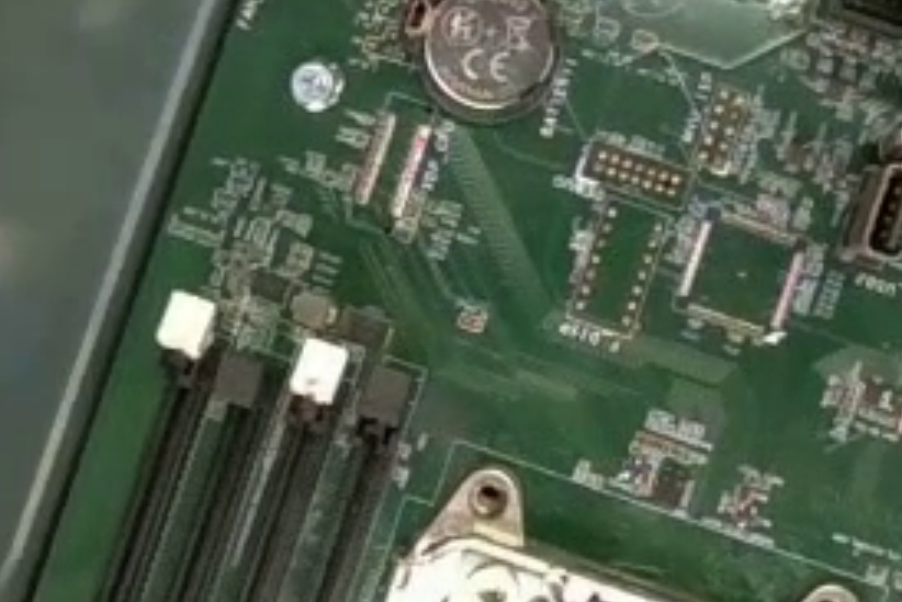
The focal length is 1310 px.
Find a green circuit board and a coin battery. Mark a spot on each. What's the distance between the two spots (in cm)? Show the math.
Green circuit board: at (778, 113), depth ≈ 20.3 cm
Coin battery: at (488, 47), depth ≈ 19.8 cm
Difference in the image plane ≈ 4.6 cm
Depth difference = 20.3 - 19.8 = 0.5 cm
Straight-line distance = √(difference in the image plane² + depth difference²) = √(4.6² + 0.5²) = 4.6 cm
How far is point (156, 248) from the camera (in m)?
0.205
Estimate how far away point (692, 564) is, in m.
0.202
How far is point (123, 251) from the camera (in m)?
0.197
